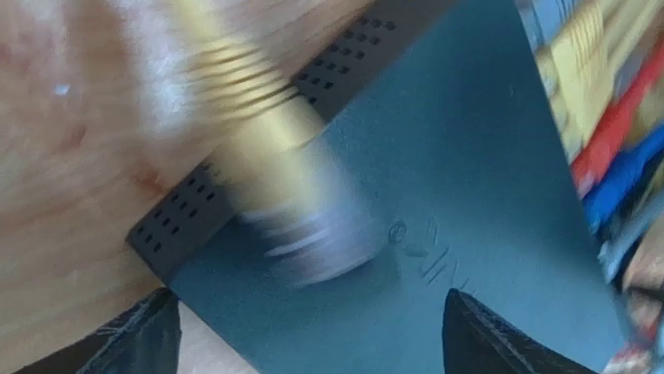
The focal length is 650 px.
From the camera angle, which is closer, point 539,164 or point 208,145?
point 208,145

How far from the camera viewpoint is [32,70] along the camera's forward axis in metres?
0.121

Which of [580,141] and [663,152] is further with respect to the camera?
[663,152]

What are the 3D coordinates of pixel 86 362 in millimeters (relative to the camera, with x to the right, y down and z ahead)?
(-37, 27, 95)

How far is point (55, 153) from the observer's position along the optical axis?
128mm

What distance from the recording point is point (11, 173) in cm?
12.4

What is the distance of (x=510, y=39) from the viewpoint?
160 mm

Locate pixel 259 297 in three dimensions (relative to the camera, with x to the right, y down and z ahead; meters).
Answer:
(-0.016, 0.025, 0.142)

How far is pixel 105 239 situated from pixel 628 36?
0.181 m

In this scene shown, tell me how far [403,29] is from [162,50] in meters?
0.054

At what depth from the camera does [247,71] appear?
14.2 cm

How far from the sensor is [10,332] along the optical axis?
132 millimetres

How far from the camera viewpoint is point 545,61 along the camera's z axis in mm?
194

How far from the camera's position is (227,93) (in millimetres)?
139

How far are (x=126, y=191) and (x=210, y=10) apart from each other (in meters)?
0.043

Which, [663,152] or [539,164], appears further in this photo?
[663,152]

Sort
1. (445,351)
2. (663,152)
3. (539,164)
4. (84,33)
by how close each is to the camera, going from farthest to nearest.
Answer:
(663,152) → (539,164) → (445,351) → (84,33)

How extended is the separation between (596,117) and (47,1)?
170 mm

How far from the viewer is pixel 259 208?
13.6 cm

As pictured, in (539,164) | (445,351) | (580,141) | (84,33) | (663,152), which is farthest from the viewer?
(663,152)

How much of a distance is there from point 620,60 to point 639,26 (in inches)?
0.57

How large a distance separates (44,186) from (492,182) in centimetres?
10.9

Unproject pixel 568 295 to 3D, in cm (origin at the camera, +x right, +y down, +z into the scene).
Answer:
(7.5, 3.5, 20.6)
